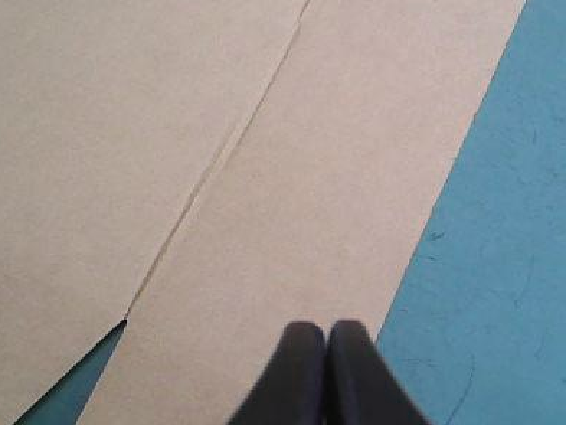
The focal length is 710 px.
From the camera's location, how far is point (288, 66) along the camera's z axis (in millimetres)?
346

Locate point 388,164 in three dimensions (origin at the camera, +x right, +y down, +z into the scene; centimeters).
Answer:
(5.0, -2.3, 33.5)

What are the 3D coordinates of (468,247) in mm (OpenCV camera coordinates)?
(86, 16, 326)

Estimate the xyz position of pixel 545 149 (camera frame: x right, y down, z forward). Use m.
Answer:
(0.128, -0.031, 0.342)

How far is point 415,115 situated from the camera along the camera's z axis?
343 mm

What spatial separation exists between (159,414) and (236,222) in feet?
0.285

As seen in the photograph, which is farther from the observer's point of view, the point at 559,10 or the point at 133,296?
the point at 559,10

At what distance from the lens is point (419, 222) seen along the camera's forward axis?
328mm

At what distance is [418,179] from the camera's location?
1.095ft

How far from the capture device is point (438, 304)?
12.52 inches

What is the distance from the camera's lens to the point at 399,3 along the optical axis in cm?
36.0

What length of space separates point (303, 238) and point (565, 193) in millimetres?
128

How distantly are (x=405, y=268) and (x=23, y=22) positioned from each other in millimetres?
215

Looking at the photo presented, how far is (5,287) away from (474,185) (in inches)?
8.44

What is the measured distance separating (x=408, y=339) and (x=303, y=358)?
21.8 centimetres

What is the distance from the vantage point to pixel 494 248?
0.327m

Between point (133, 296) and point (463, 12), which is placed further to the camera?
point (463, 12)

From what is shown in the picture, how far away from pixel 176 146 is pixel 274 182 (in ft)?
0.159

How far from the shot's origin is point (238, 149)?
33.3cm

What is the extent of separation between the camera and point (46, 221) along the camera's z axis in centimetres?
31.9
